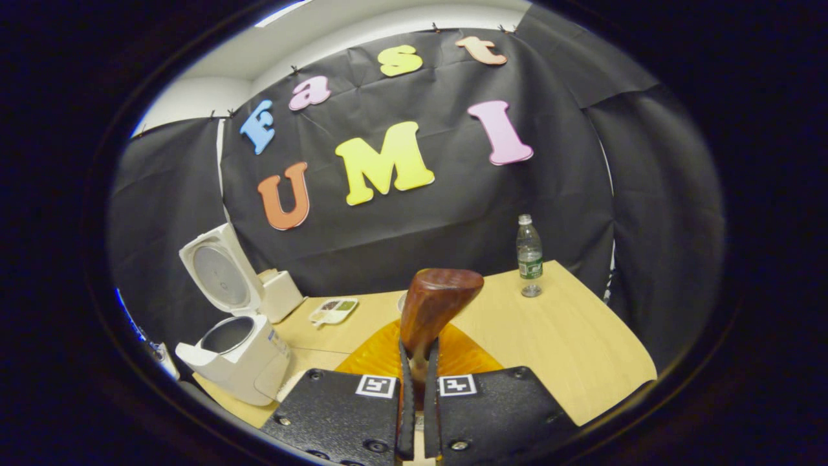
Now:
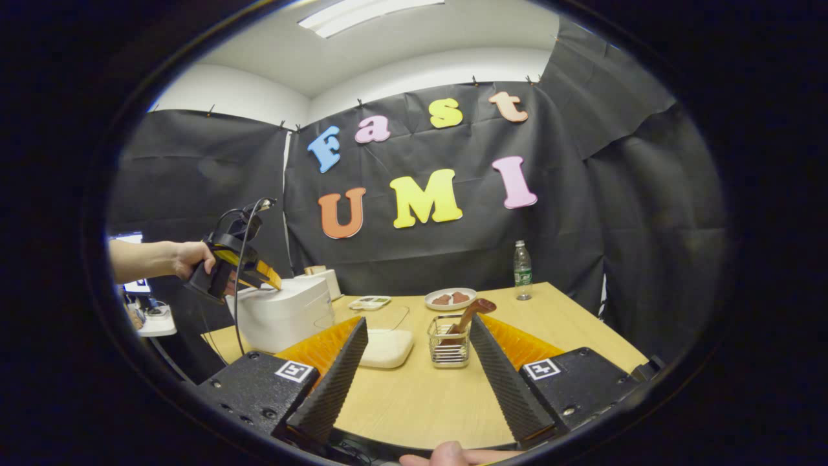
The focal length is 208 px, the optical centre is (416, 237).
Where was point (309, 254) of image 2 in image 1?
[262, 253]
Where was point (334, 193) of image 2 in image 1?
[272, 176]
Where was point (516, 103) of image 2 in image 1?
[490, 47]
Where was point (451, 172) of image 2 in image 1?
[414, 125]
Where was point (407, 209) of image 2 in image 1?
[361, 179]
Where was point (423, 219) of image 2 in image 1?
[383, 189]
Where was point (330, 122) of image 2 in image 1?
[262, 96]
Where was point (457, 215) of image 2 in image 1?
[428, 179]
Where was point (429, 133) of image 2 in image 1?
[380, 84]
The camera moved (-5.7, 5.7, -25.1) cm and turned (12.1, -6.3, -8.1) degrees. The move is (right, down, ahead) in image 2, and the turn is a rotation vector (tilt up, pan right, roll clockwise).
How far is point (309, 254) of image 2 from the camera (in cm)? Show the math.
Same point in image 1: (262, 253)
Lens distortion: too large to triangulate
Estimated depth ≈ 115.3 cm
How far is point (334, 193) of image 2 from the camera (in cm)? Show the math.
Same point in image 1: (272, 176)
Lens distortion: too large to triangulate
Estimated depth ≈ 115.8 cm
